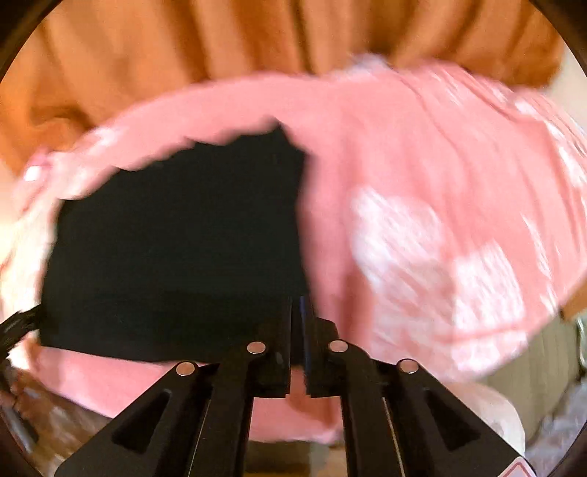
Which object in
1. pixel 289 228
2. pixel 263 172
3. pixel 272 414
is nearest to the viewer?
pixel 272 414

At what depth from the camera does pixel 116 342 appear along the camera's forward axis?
149mm

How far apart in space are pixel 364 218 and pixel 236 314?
13.0 centimetres

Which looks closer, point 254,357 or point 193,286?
point 254,357

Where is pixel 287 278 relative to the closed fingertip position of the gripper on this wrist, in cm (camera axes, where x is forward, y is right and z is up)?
(4.0, -0.5, 1.3)

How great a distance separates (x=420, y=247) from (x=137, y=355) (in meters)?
0.26

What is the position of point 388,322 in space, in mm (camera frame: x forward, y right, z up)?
(143, 67, -53)

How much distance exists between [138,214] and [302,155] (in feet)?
0.65

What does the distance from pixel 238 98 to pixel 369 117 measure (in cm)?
21.4

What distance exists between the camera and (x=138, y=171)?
0.25 m

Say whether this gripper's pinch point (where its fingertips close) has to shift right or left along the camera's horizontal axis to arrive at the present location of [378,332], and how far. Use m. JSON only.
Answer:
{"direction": "right", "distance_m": 0.058}

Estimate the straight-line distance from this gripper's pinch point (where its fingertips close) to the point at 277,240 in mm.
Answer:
70

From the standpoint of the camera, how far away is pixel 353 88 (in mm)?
303

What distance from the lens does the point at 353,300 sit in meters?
0.15

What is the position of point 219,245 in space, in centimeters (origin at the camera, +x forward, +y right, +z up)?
(18.5, -6.2, 0.1)

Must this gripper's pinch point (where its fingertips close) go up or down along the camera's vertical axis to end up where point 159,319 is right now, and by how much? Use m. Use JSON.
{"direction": "down", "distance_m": 0.024}

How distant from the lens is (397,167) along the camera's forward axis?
0.21m

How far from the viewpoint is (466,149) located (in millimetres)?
223

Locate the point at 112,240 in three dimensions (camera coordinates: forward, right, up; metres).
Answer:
(0.200, -0.208, 0.007)

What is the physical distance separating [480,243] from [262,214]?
21.1 cm

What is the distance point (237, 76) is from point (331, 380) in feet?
1.43

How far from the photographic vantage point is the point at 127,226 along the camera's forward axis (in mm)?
206

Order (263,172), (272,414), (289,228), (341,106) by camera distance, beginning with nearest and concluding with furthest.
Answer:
1. (272,414)
2. (289,228)
3. (263,172)
4. (341,106)

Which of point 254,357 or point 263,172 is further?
point 263,172

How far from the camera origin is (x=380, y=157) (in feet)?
0.72

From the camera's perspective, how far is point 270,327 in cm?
9.1

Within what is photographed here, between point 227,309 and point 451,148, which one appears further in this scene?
point 451,148
